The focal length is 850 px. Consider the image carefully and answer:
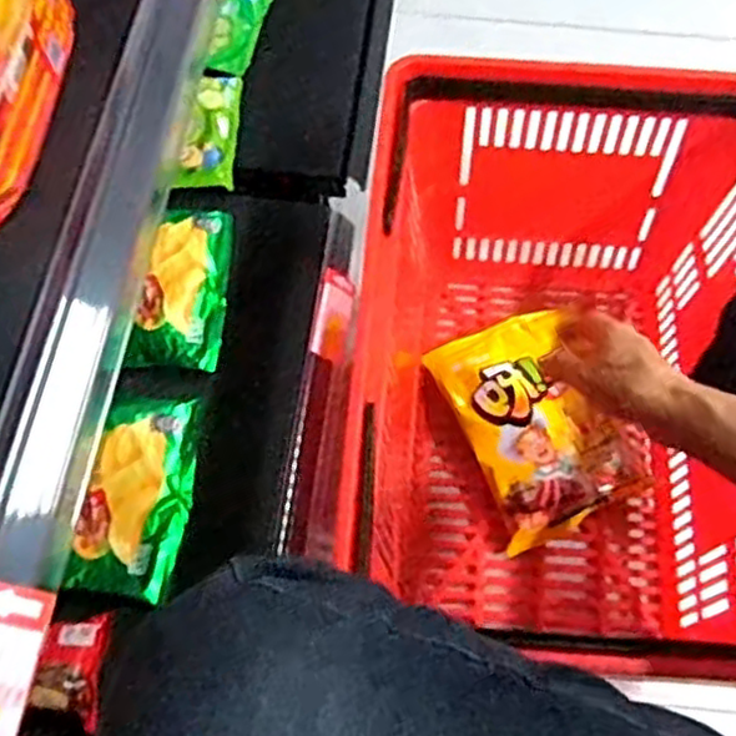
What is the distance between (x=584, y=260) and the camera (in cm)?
88.8

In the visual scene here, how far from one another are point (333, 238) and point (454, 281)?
5.44 inches

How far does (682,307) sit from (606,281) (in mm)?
110

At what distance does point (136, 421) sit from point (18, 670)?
367 millimetres

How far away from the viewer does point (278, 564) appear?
0.36 metres

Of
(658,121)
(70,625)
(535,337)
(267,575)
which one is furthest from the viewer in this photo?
(535,337)

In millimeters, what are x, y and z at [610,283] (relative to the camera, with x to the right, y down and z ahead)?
(261, -91, 908)

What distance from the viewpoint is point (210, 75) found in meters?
0.90

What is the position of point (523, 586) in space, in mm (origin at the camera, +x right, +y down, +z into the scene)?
(143, 201, 778)

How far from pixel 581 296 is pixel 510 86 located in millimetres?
275

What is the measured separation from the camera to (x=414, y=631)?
337 millimetres

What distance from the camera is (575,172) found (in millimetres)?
798

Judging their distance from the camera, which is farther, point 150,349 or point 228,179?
point 228,179

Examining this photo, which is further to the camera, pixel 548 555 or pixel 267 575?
pixel 548 555

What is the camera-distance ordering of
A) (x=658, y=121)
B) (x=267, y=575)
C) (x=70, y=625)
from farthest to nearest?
(x=658, y=121) → (x=70, y=625) → (x=267, y=575)

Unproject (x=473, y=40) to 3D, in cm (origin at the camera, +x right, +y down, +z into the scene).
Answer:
(16.4, -50.5, 131.4)

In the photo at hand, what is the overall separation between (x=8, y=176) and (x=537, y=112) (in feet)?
1.51

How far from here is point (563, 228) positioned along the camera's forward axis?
86.4 centimetres

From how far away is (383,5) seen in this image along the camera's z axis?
39.38 inches

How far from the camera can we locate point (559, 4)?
257.7 cm

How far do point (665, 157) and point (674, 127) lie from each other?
3.2 centimetres

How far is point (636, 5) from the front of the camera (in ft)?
7.72

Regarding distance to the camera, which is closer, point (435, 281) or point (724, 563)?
point (724, 563)
